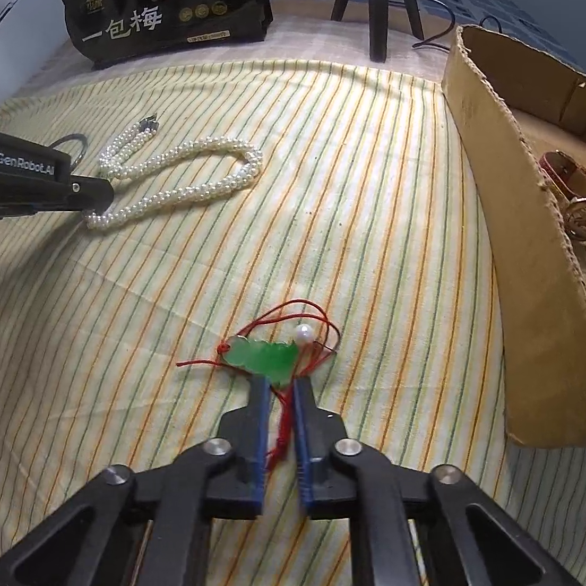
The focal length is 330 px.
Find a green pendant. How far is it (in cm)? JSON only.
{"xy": [273, 361], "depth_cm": 12.5}
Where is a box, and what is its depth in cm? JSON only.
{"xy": [517, 104], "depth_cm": 17.6}
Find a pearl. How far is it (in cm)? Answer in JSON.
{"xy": [302, 337], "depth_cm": 12.9}
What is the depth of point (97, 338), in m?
0.139
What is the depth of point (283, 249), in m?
0.148
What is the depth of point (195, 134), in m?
0.192
